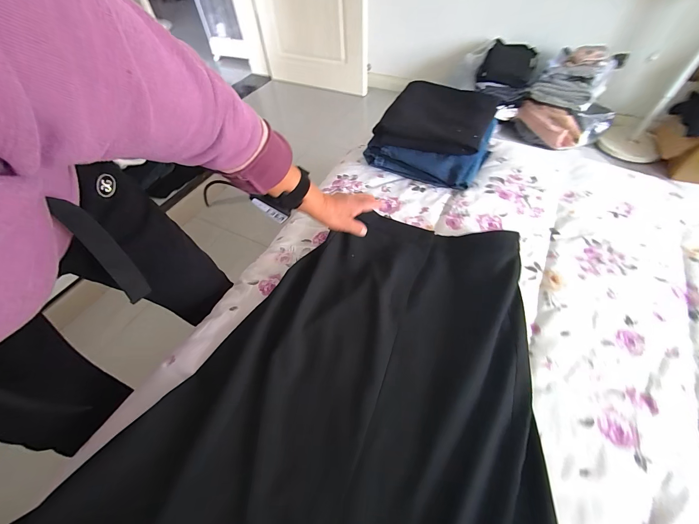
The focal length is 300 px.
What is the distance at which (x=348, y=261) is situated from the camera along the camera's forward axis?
614mm

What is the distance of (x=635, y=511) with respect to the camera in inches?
14.87

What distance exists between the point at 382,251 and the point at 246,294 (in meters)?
0.284

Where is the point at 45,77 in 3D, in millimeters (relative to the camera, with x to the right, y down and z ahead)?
(-148, -90, 147)

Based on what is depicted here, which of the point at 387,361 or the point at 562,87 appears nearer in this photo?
the point at 387,361

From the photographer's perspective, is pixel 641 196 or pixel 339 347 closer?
pixel 339 347

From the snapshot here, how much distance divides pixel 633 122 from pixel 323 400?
7.001 feet

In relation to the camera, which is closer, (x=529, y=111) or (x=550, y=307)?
(x=550, y=307)

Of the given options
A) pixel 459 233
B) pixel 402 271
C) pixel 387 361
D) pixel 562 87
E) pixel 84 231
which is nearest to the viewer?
pixel 84 231

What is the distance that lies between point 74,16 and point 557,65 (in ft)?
6.267

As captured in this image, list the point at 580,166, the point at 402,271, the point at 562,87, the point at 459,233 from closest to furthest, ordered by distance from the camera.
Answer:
the point at 402,271 → the point at 459,233 → the point at 580,166 → the point at 562,87

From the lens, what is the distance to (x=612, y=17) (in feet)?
4.851

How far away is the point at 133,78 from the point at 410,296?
481mm

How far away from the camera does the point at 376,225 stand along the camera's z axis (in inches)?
25.85

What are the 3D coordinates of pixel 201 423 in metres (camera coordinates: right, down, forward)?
(-0.225, 0.247, 0.462)

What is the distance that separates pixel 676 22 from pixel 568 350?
179.1 cm

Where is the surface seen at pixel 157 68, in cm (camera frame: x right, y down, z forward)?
(-14.0, -14.1, 22.0)

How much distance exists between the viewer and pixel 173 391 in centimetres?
47.2

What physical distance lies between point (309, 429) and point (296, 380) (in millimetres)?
75

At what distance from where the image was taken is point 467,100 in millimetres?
763

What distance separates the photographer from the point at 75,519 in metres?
0.378

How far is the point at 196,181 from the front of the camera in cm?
143.4

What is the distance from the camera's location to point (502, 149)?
0.833 m
